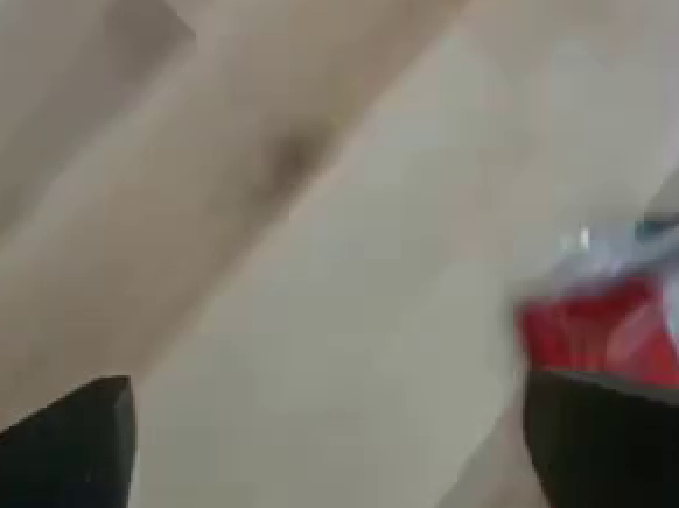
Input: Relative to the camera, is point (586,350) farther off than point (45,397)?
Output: Yes
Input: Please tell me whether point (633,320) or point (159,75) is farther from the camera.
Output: point (633,320)
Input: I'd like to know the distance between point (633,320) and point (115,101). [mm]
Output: 168
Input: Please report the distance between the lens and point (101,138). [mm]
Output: 180
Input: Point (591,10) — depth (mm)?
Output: 253
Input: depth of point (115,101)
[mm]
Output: 181
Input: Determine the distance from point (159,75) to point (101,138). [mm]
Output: 22
